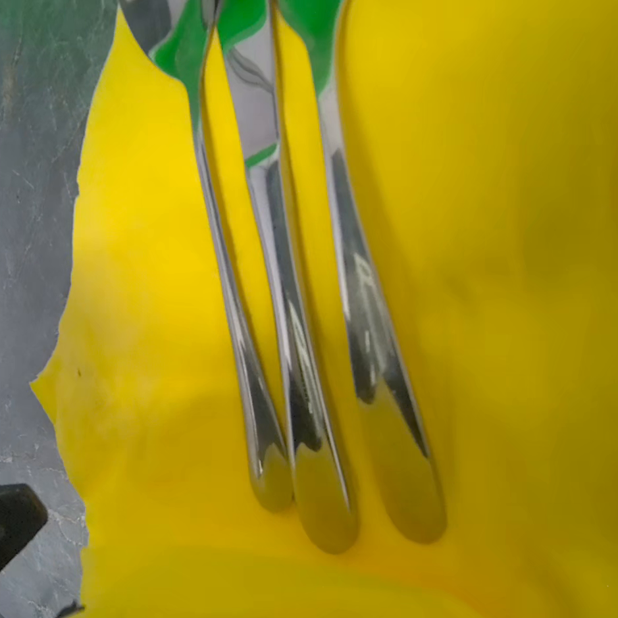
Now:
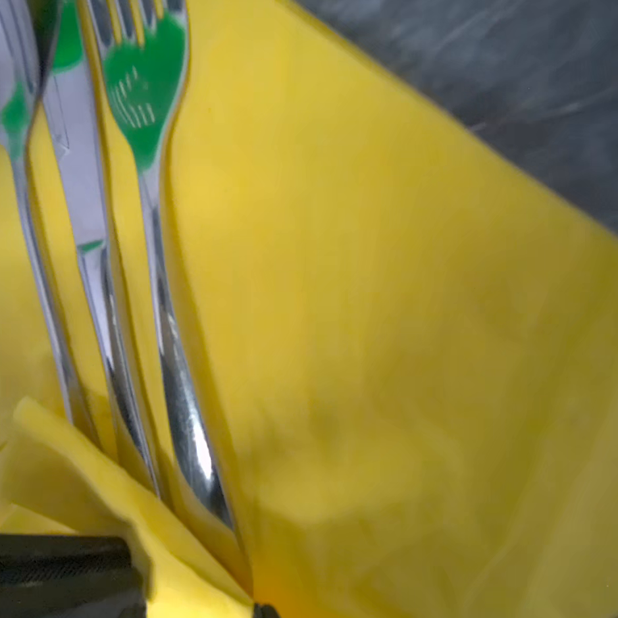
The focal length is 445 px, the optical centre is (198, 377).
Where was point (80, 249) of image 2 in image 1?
[248, 162]
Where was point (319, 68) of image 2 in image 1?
out of view
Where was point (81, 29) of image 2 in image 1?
out of view
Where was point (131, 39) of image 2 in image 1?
out of view
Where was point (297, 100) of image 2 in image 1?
out of view
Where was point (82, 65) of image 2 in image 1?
out of view
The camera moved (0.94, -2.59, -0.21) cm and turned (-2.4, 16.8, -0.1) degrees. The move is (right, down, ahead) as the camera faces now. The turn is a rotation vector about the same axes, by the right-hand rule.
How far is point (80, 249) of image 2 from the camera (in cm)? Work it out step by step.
Match in image 1: (248, 162)
Lens distortion: small, but non-square pixels can throw off triangulation
Depth: about 11.4 cm
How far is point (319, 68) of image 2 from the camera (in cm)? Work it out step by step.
Match in image 1: out of view, so can't triangulate
Depth: about 7.9 cm
